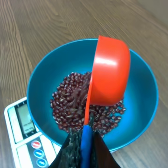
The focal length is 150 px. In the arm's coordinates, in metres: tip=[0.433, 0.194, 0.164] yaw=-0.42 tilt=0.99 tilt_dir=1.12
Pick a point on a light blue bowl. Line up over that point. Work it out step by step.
Light blue bowl: pixel (143, 100)
Where the gripper would land: (84, 162)
Offset right in the image: about 0.081 m
Offset up in the image: about 0.073 m
Image right, in the arm's axes = (cos(yaw), sin(yaw)) = (cos(-0.42), sin(-0.42)) = (0.913, -0.408)
Image up, in the arm's axes = (-sin(yaw), cos(yaw)) = (0.408, 0.913)
Move = offset right * image right + offset up * image up = 0.081 * (0.913, -0.408) + 0.073 * (0.408, 0.913) = (0.104, 0.034) m
Goal = tip + move = (0.433, 0.194) + (0.104, 0.034) = (0.537, 0.228) m
Length of the move = sqrt(0.104^2 + 0.034^2) = 0.109 m
Lined up before the move (within 0.02 m)? 0.109 >= 0.02, so no
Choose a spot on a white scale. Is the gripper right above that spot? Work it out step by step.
White scale: pixel (18, 118)
Where the gripper would land: (84, 162)
Offset right in the image: about -0.118 m
Offset up in the image: about 0.066 m
Image right, in the arm's axes = (cos(yaw), sin(yaw)) = (cos(-0.42), sin(-0.42)) = (0.913, -0.408)
Image up, in the arm's axes = (-sin(yaw), cos(yaw)) = (0.408, 0.913)
Move = offset right * image right + offset up * image up = -0.118 * (0.913, -0.408) + 0.066 * (0.408, 0.913) = (-0.081, 0.108) m
Goal = tip + move = (0.433, 0.194) + (-0.081, 0.108) = (0.352, 0.302) m
Length of the move = sqrt((-0.081)^2 + 0.108^2) = 0.135 m
Lined up (within 0.02 m)? 0.135 >= 0.02, so no
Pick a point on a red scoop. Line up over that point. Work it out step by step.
Red scoop: pixel (110, 70)
Where the gripper would land: (84, 162)
Offset right in the image: about 0.015 m
Offset up in the image: about 0.049 m
Image right, in the arm's axes = (cos(yaw), sin(yaw)) = (cos(-0.42), sin(-0.42)) = (0.913, -0.408)
Image up, in the arm's axes = (-sin(yaw), cos(yaw)) = (0.408, 0.913)
Move = offset right * image right + offset up * image up = 0.015 * (0.913, -0.408) + 0.049 * (0.408, 0.913) = (0.034, 0.039) m
Goal = tip + move = (0.433, 0.194) + (0.034, 0.039) = (0.467, 0.233) m
Length of the move = sqrt(0.034^2 + 0.039^2) = 0.052 m
Lined up before the move (within 0.02 m)? 0.052 >= 0.02, so no
